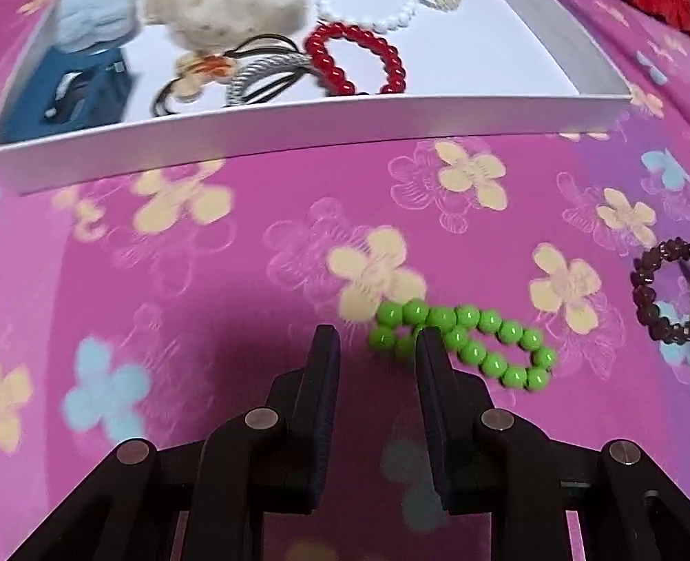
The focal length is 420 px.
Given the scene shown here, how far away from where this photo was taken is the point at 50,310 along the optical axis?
140 mm

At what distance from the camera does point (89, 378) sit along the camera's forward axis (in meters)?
0.13

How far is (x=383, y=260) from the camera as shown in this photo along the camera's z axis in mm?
163

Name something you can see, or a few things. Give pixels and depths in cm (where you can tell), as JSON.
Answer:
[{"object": "pink flowered bedspread", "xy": [174, 286], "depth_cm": 15.0}, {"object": "white tray", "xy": [312, 127], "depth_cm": 16.8}, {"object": "green bead bracelet", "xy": [467, 338]}, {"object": "blue hair clip", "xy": [67, 100], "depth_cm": 16.2}, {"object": "red bead bracelet", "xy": [357, 58]}]

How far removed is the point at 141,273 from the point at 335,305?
0.08 metres

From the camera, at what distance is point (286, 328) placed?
0.488ft

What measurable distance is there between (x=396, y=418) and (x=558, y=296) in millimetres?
86

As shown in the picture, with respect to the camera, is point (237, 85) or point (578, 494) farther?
point (237, 85)

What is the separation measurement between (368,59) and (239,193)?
0.361 ft

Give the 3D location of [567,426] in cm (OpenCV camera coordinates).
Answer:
(8.4, 5.8, 14.0)

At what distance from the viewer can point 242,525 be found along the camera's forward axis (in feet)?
0.19

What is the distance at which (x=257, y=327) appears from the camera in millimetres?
147

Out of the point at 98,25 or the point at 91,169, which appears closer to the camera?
the point at 91,169

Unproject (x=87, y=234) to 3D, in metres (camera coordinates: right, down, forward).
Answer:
(-0.109, -0.017, 0.154)

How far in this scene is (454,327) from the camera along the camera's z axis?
148 millimetres

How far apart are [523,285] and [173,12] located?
8.83 inches

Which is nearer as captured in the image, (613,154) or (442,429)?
(442,429)

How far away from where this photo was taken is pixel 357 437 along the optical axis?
0.443 feet
